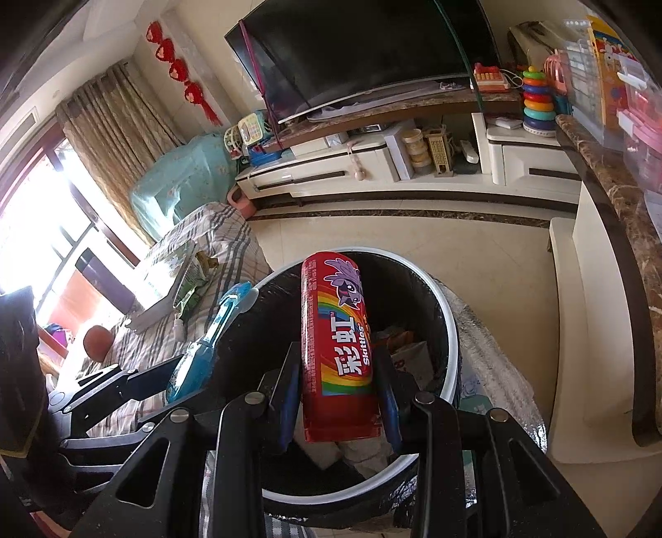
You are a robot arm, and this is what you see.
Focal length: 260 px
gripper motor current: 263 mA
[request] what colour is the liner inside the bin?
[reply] Black
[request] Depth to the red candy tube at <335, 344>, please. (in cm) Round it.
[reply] 10
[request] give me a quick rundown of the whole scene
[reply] A black gripper is holding a red candy tube above a bin with a black liner. Behind it is a living room with a cabinet along the wall, a TV, and a ring stacking toy. On the left there's a window with curtains and a surface covered in checked fabric with assorted items on it.
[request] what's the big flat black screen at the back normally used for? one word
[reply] Watching
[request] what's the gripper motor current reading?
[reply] The gripper motor current is 263 mA.
